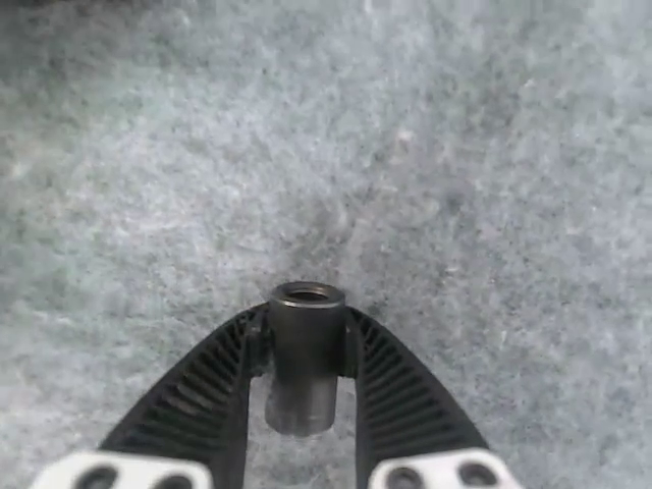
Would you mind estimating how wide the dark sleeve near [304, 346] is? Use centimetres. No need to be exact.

2 cm

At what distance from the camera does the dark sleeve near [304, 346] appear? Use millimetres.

111 mm

